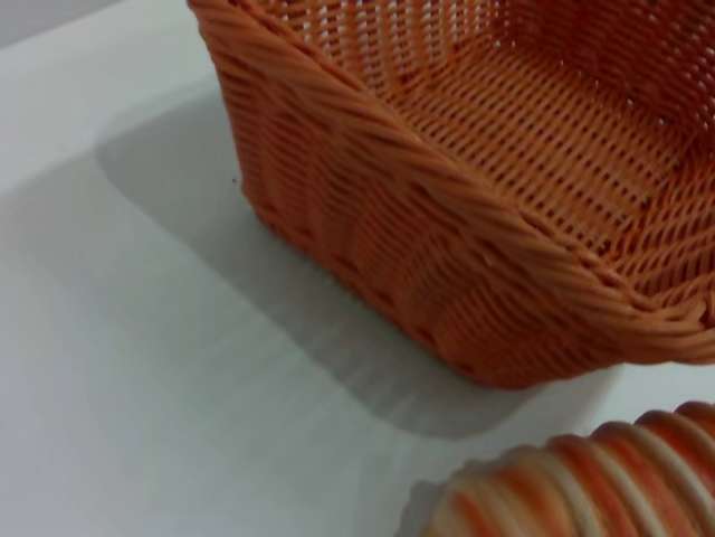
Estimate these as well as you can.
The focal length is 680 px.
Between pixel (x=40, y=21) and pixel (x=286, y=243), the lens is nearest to pixel (x=286, y=243).
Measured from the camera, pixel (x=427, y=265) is 19.8 centimeters away.
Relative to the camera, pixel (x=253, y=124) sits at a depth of 22.0 centimeters.
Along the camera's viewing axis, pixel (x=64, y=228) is 25.1 centimeters out.
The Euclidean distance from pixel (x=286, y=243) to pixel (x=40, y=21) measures 16.4 centimeters.
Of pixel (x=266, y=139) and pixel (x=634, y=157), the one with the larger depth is pixel (x=634, y=157).
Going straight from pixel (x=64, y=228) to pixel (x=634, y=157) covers 26.5 centimeters.
